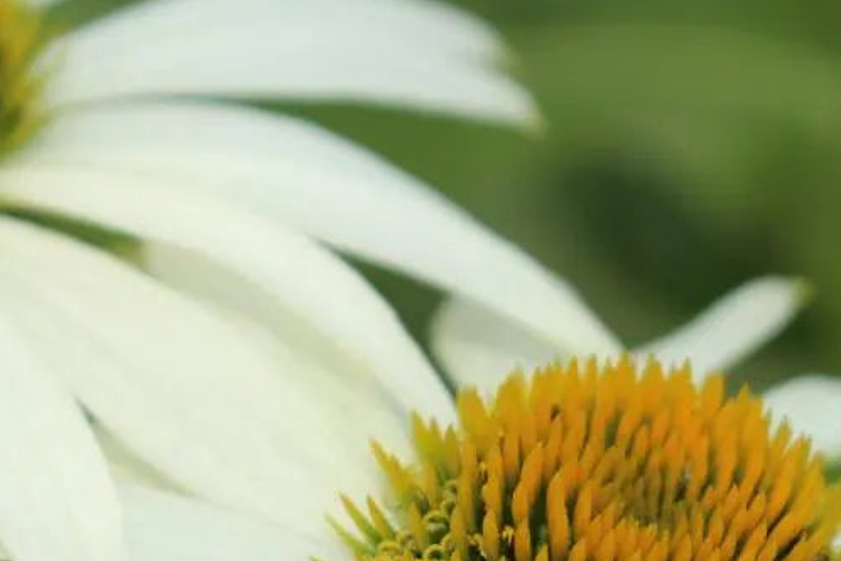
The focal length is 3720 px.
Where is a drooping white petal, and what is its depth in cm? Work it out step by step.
Location: (326, 201)
Endpoints: (63, 114), (615, 343)
Apparent span = sqrt((615 - 63)^2 + (343 - 114)^2) = 598 px
Physical span ≈ 3.6 cm
Depth = focal length * physical span / apparent span = 3720 * 3.6 / 598 = 22.4 cm
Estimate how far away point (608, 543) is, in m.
0.20
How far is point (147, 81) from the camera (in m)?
0.23
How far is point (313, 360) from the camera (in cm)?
22.0
